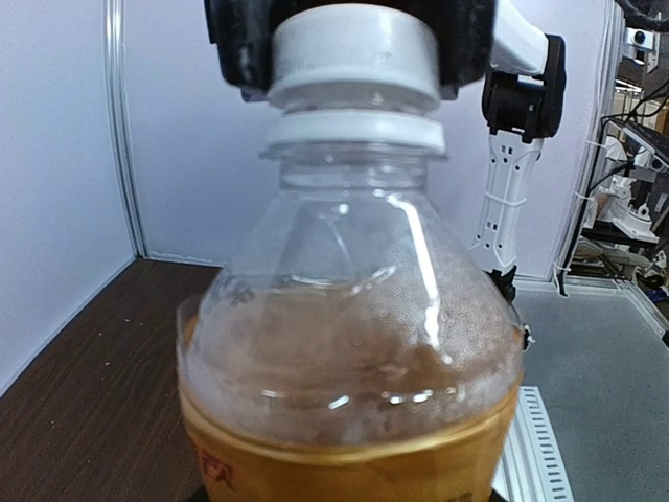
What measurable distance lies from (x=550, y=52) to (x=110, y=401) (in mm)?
724

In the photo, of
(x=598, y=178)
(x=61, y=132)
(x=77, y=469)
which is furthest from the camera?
(x=598, y=178)

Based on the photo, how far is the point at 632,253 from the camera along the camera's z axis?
3.455ft

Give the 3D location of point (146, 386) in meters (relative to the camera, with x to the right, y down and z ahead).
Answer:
(-0.287, 0.181, 0.437)

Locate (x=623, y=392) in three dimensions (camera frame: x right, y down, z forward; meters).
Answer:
(0.464, 0.216, 0.427)

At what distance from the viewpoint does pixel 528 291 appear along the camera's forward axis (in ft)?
2.273

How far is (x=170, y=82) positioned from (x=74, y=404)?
63.2 centimetres

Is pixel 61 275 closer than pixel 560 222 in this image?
Yes

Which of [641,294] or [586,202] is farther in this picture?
[641,294]

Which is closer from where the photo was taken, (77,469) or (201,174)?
(77,469)

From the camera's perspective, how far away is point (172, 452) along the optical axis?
13.87 inches

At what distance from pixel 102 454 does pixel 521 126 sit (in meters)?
0.658

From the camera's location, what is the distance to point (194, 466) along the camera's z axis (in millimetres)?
339

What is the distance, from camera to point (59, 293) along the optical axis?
53.1cm

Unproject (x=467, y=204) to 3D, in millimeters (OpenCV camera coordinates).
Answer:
(259, -120, 696)

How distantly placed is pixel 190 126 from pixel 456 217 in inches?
23.43

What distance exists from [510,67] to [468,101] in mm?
306

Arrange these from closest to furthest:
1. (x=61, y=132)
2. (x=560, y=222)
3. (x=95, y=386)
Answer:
(x=95, y=386) → (x=61, y=132) → (x=560, y=222)

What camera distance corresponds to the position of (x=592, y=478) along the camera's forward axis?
1.020 ft

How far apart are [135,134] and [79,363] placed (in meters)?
0.515

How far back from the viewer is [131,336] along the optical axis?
0.525 meters

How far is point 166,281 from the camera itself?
0.681m

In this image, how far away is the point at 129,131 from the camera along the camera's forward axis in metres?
0.674
